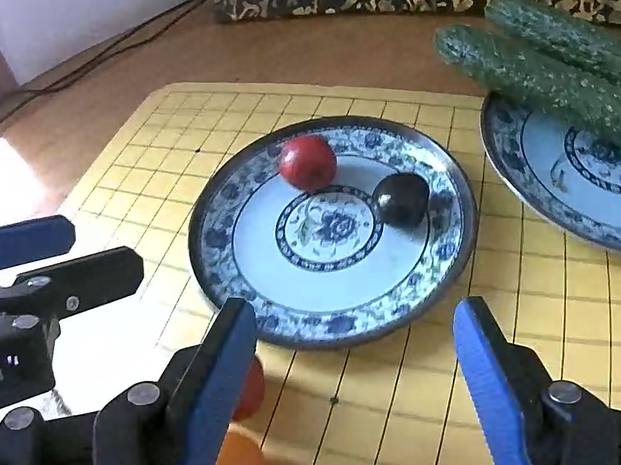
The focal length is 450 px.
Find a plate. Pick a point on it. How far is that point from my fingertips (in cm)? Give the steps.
Where the fingertips would meet: at (362, 313), depth ≈ 12.9 cm
Plate: at (326, 275), depth ≈ 21.2 cm
Forward = object depth − fingertip depth = 21.2 − 12.9 = 8.3 cm
Right of the fingertips ≈ -1.6 cm
Down from the fingertips ≈ 0.4 cm
Distance = √(forward² + right² + down²) = √(8.3² + (-1.6)² + 0.4²) = 8.5 cm
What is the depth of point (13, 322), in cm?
8.1
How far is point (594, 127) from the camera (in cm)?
22.1
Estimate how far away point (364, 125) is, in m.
0.27
